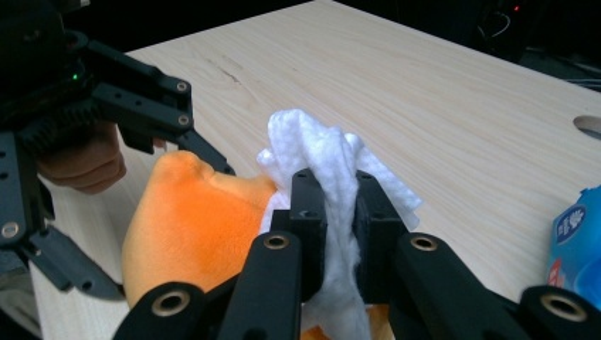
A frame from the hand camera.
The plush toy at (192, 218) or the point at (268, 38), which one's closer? the plush toy at (192, 218)
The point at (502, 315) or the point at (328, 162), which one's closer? the point at (502, 315)
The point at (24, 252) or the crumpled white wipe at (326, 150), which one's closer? the crumpled white wipe at (326, 150)
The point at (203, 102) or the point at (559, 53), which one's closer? the point at (203, 102)
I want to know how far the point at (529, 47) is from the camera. 1519 mm
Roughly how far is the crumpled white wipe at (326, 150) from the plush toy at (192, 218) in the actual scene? 51 mm
